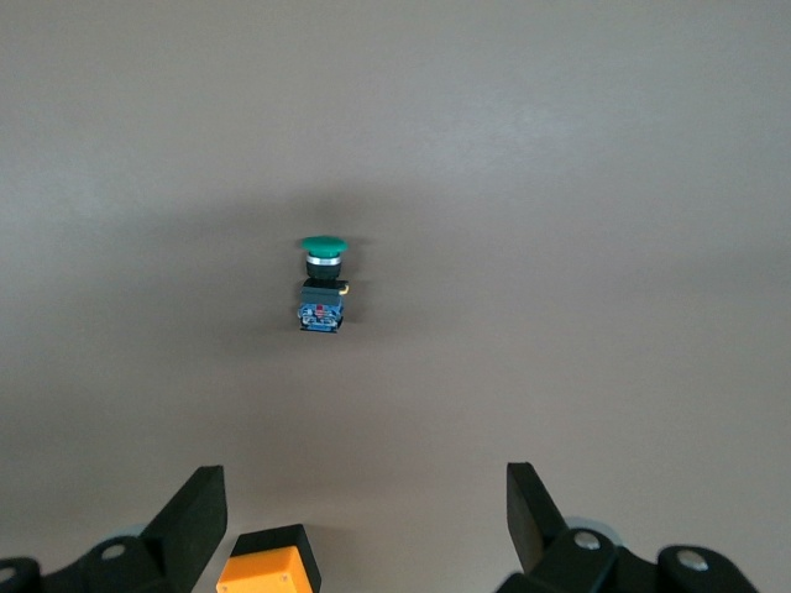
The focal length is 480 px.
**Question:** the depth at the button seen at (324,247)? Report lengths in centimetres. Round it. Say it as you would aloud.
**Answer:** Thirty-nine centimetres

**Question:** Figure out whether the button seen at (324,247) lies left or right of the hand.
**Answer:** Left

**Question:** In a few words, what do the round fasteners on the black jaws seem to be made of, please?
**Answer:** Shiny silver metal

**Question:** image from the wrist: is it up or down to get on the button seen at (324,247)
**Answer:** Up

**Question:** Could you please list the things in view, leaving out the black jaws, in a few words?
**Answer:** Green-topped push button, orange-and-black block, plain grey surface

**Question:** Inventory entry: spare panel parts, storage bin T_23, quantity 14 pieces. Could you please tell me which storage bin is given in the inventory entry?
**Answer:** The storage bin is T_23.

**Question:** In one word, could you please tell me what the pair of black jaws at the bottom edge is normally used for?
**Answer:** Gripping

